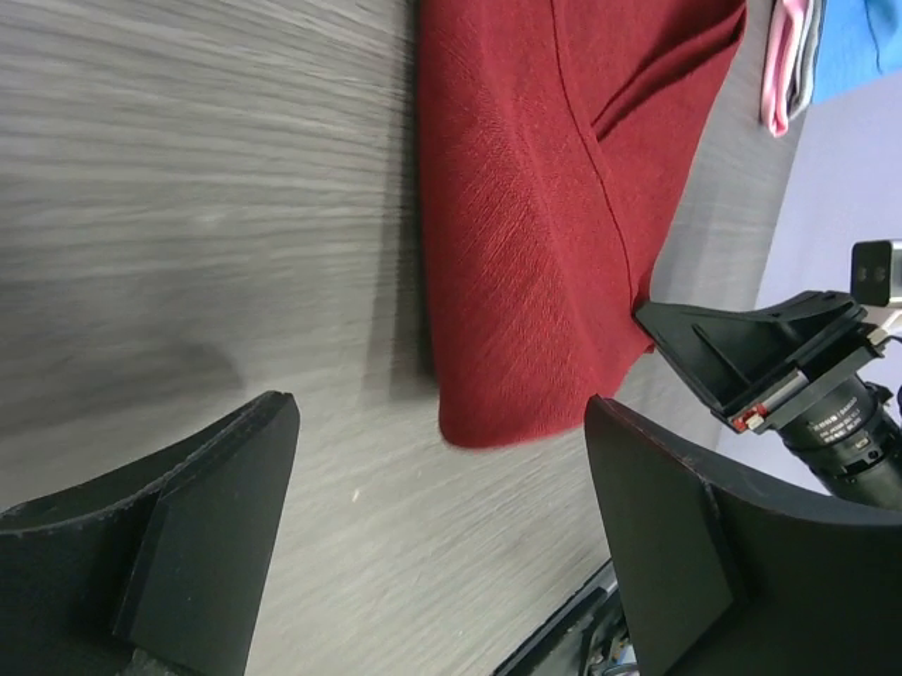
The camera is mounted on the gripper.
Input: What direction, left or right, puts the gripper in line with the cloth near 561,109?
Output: Right, no doubt.
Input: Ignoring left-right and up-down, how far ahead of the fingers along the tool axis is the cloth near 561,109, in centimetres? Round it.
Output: 15 centimetres from the fingertips.
